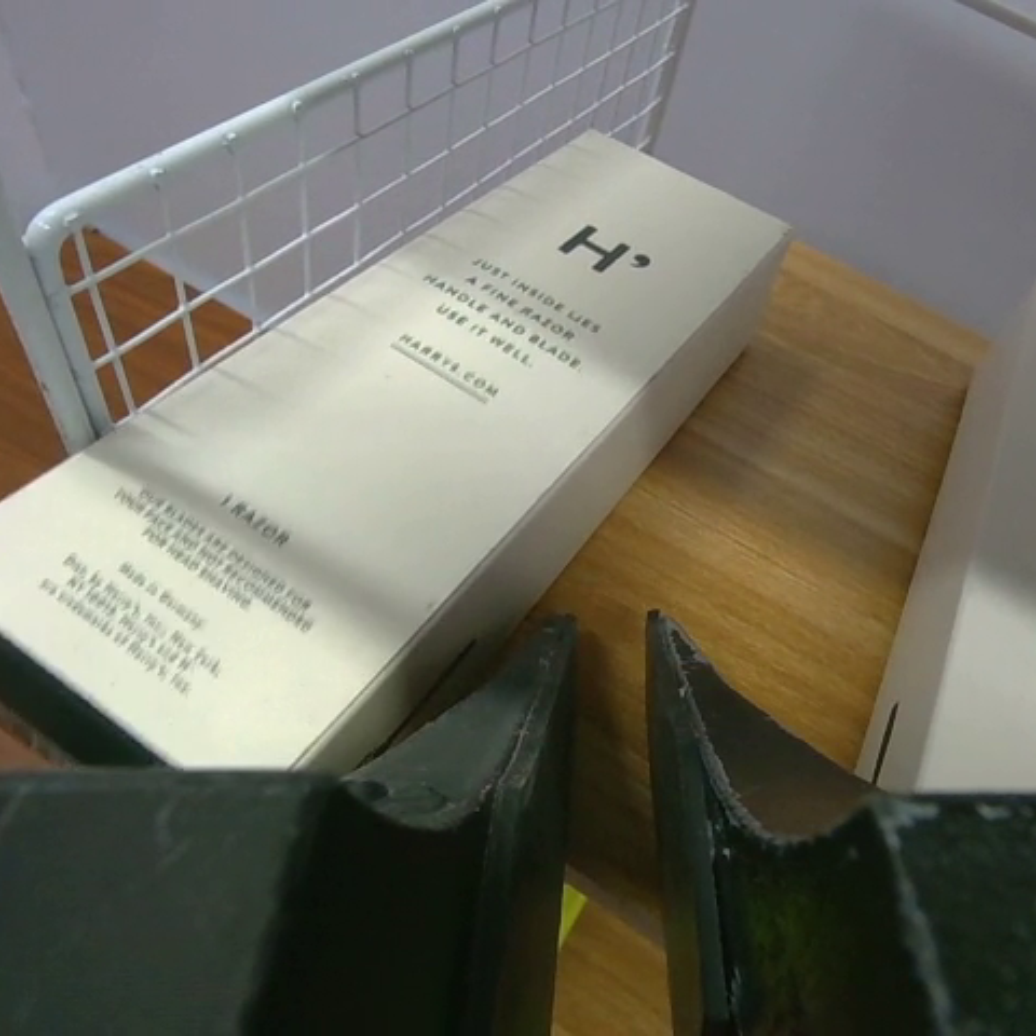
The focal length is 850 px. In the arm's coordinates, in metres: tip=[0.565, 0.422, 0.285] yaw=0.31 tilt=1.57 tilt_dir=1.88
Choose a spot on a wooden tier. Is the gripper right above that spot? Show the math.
Wooden tier: at (771, 497)
Where the gripper would land: (599, 652)
Error right in the image ≈ 0.038 m
Error up in the image ≈ 0.043 m
Image right, in the arm's axes = (cos(yaw), sin(yaw)) = (cos(0.31), sin(0.31)) = (0.952, 0.305)
Image up, in the arm's axes = (-sin(yaw), cos(yaw)) = (-0.305, 0.952)
Move = error right · image right + error up · image up = 0.038 · (0.952, 0.305) + 0.043 · (-0.305, 0.952) = (0.023, 0.053) m
Goal = tip + move = (0.565, 0.422) + (0.023, 0.053) = (0.588, 0.475) m
Length of the move = √(0.023² + 0.053²) = 0.058 m
Lined up (within 0.02 m)? 0.058 ≥ 0.02, so no
